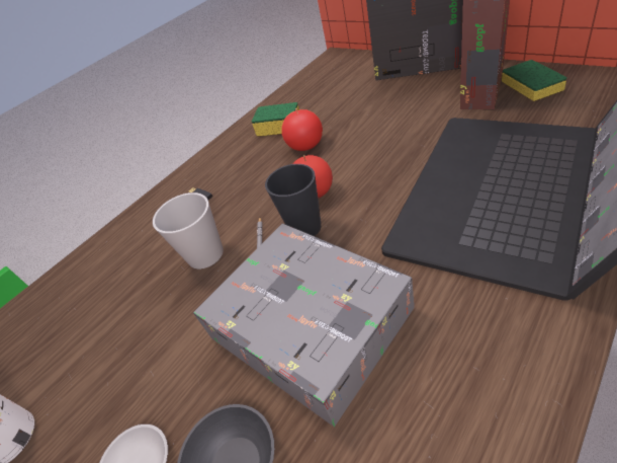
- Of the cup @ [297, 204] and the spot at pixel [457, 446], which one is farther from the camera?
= cup @ [297, 204]
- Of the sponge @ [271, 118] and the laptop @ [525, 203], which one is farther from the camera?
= sponge
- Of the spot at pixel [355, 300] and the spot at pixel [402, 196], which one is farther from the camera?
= spot at pixel [402, 196]
